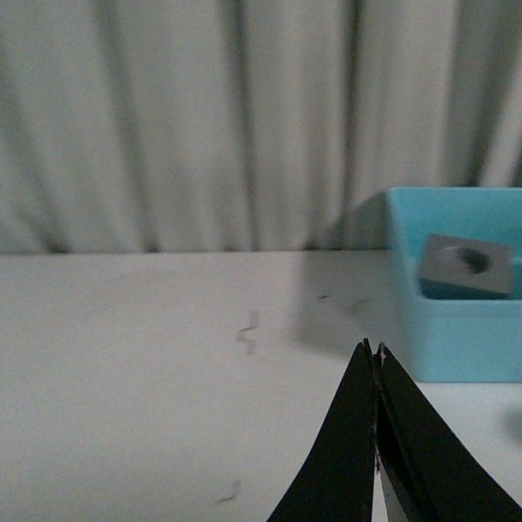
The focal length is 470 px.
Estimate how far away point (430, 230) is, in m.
0.60
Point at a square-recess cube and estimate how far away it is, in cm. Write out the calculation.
Pixel: (458, 268)
Edge pixels: (420, 266), (510, 266)
Span in the image = 510 − 420 = 90 px
Real span ≈ 9.0 cm
Depth = focal length × real span ÷ span in the image = 470 × 9.0 ÷ 90 = 47.0 cm
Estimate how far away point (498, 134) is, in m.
0.56
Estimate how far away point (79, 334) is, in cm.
49.8
